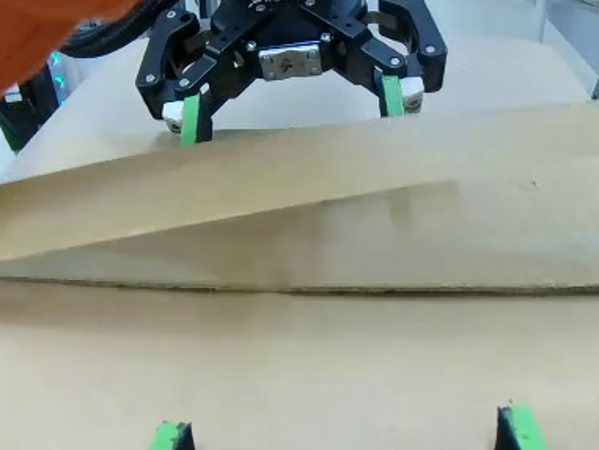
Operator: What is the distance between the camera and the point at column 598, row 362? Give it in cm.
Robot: 17 centimetres.
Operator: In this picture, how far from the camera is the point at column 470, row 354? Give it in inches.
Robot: 7 inches.
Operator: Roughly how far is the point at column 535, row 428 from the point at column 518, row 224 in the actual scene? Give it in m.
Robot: 0.13 metres.
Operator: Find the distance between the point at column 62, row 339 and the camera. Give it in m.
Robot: 0.19 metres.
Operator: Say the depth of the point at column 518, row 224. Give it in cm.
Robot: 23 centimetres.
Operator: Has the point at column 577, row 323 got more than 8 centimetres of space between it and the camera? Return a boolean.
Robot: True
